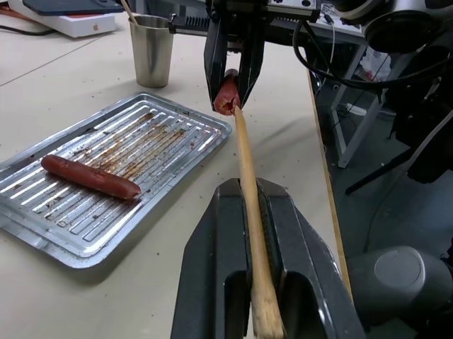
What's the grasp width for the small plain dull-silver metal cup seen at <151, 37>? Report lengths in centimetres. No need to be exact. Around 6 cm, I'd say.
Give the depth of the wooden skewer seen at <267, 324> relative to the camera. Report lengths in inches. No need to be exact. Its depth is about 2 in.
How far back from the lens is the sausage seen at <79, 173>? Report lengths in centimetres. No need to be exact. Around 24 cm.
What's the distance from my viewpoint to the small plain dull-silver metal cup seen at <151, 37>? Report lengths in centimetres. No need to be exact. About 38 cm from the camera.
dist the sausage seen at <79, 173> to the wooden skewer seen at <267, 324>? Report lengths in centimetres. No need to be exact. 22 cm or so.
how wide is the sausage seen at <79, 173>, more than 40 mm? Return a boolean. False
